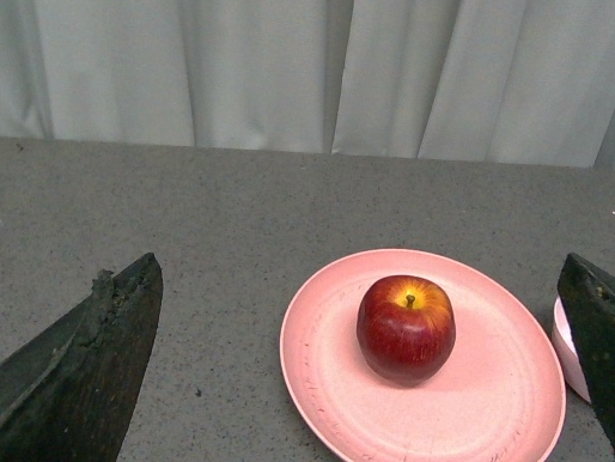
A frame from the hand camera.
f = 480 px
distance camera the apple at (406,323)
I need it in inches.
13.8 inches
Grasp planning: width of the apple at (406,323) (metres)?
0.074 metres
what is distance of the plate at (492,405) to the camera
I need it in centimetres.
37.5 centimetres
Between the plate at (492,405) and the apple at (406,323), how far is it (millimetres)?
106 millimetres
